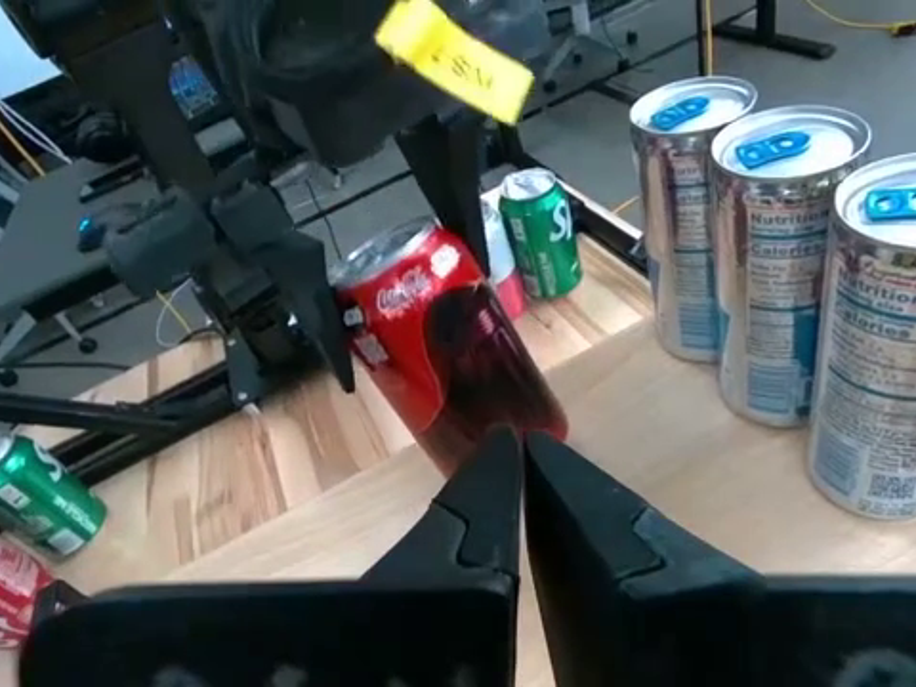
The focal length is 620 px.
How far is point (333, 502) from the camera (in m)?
0.34
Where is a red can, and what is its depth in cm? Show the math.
Position in the image: (437, 346)
Edges: (382, 388), (506, 316)
Size in pixels = sqrt((506 - 382)^2 + (388 - 316)^2) = 143 px
True size ≈ 6.0 cm
Distance from the camera = focal length * true size / size in pixels = 620 * 6.0 / 143 = 26.0 cm
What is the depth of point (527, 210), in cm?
57.8
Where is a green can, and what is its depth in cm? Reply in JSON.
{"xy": [10, 478], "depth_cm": 50.6}
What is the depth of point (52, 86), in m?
2.71
